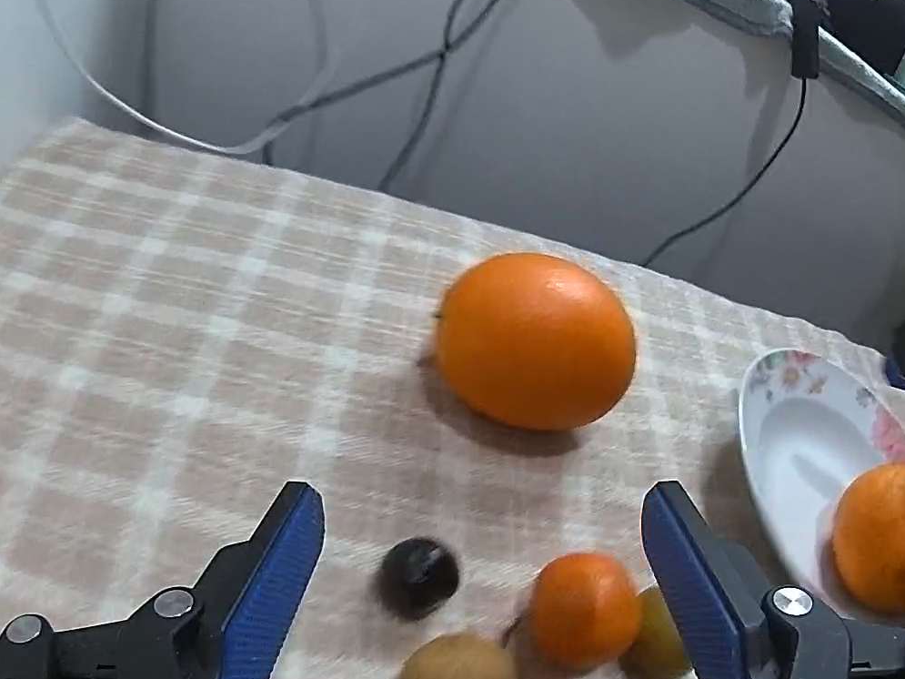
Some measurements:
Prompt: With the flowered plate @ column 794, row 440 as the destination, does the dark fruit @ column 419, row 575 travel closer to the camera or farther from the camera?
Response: farther

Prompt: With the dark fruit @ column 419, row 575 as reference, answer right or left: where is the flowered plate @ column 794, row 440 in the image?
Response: right

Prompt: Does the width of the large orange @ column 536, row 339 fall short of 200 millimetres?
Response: yes

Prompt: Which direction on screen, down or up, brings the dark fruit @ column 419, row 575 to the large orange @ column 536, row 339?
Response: up

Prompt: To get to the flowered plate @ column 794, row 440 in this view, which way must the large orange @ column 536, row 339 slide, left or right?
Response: right

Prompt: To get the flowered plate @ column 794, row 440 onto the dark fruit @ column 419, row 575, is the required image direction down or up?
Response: down

